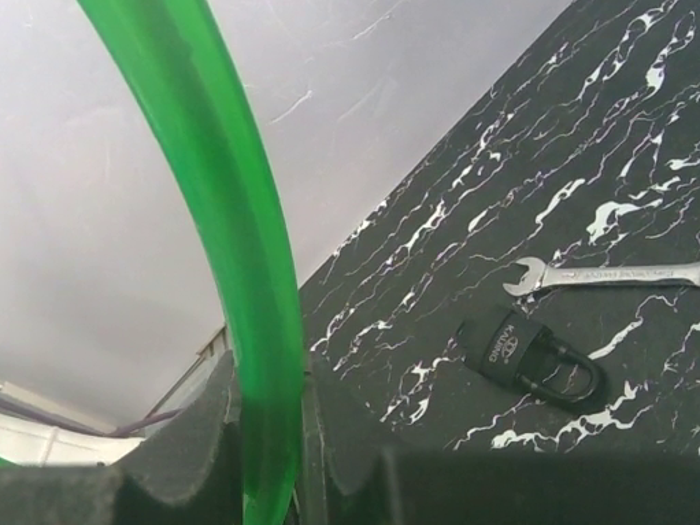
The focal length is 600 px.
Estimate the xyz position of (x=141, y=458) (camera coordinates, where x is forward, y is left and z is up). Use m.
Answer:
(0.076, 0.028, -0.026)

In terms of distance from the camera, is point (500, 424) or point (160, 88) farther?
point (500, 424)

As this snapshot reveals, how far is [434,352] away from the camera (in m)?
0.548

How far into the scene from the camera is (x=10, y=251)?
68.6 centimetres

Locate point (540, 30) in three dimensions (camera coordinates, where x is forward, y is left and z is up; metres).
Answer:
(0.698, -0.210, 0.258)

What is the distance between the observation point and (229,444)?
0.292ft

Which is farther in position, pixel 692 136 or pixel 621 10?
pixel 621 10

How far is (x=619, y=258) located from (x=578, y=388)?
0.349 feet

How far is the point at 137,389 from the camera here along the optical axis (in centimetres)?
85.7

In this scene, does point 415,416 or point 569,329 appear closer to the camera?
point 569,329

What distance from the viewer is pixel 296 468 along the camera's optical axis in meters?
0.111

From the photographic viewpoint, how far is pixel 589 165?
21.15 inches

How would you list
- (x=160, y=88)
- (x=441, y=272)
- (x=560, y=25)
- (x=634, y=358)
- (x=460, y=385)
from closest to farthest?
(x=160, y=88) → (x=634, y=358) → (x=460, y=385) → (x=441, y=272) → (x=560, y=25)

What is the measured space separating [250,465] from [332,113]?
2.125ft

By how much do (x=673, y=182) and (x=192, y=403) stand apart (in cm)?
46.7

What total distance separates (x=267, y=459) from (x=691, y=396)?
361 mm

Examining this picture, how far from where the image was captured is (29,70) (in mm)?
592

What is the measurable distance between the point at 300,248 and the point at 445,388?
1.138ft

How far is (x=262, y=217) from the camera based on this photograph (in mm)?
86

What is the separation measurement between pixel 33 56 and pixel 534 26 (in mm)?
545

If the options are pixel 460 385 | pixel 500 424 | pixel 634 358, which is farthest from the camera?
pixel 460 385

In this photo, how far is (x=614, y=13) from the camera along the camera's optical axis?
2.024 feet

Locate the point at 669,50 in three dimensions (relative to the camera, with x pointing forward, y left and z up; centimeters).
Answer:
(54.3, -27.0, 18.0)
